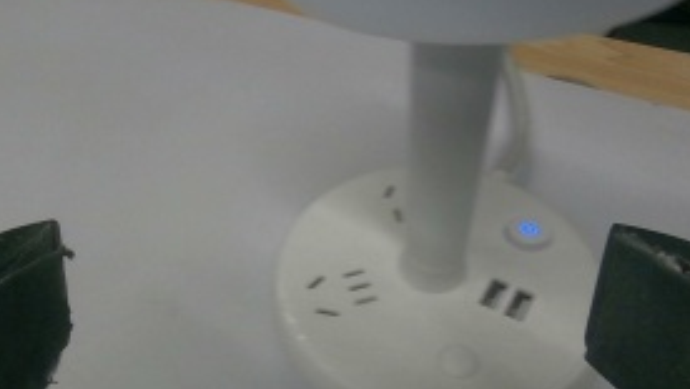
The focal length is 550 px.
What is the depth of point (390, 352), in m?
0.18
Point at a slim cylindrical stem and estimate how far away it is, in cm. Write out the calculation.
Location: (447, 156)
Endpoints: (409, 165), (482, 168)
Span in the image = √((482 - 409)² + (168 - 165)²) = 73 px
Real span ≈ 2.0 cm
Distance from the camera = focal length · real span / span in the image = 550 · 2.0 / 73 = 15.1 cm
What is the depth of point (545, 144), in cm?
28.2
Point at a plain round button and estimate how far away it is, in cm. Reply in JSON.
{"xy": [460, 362], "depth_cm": 17.1}
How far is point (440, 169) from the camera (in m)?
0.16
